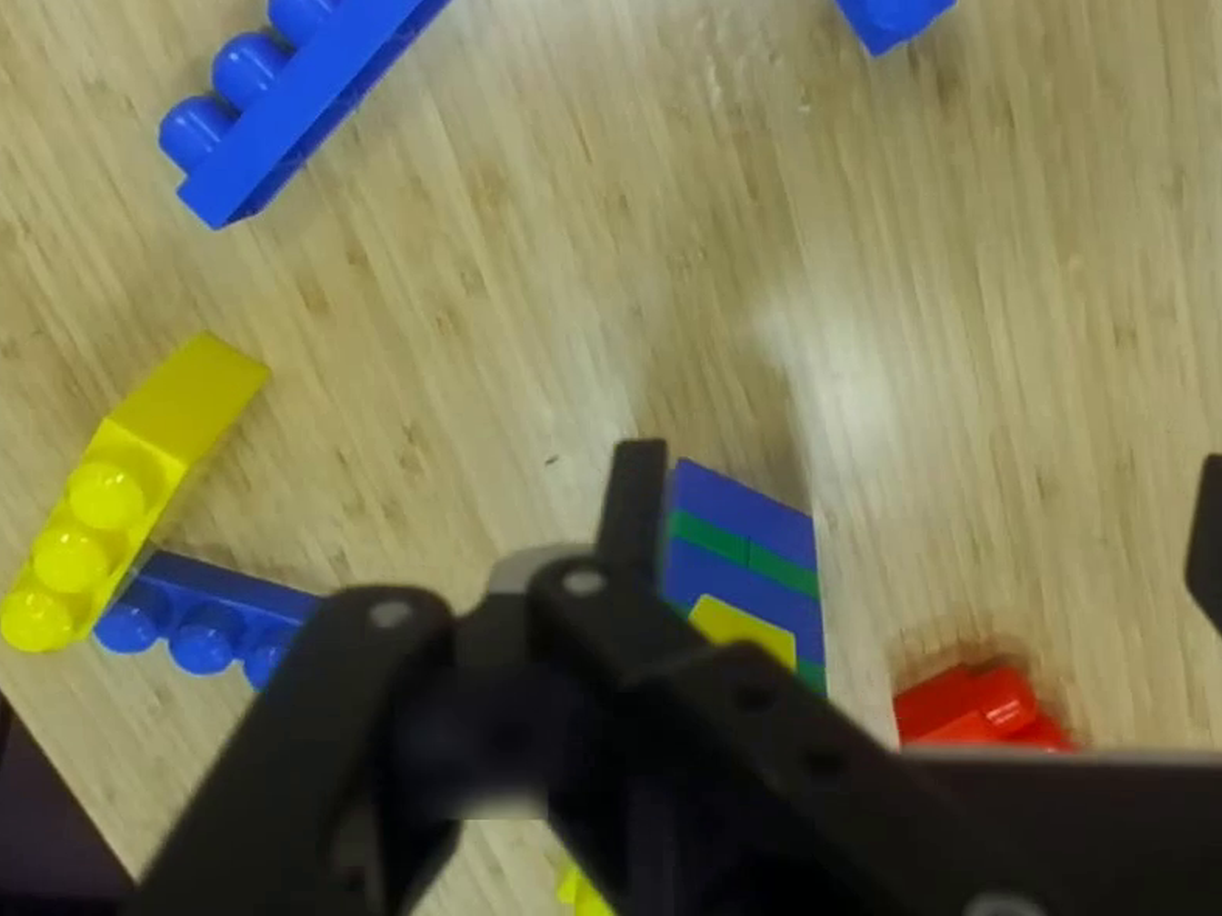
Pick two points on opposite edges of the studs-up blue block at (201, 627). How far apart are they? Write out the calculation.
True size: about 4.5 cm
Endpoints: (189, 673), (219, 567)
Apparent size = sqrt((219 - 189)^2 + (673 - 567)^2) = 110 px
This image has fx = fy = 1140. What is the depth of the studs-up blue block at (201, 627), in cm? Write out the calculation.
Distance from the camera = focal length * true size / apparent size = 1140 * 4.5 / 110 = 46.6 cm
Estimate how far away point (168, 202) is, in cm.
42.8
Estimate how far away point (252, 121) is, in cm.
38.1
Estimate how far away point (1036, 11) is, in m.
0.390
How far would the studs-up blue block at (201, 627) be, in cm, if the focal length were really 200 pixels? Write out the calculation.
Distance from the camera = focal length * true size / apparent size = 200 * 4.5 / 110 = 8.2 cm
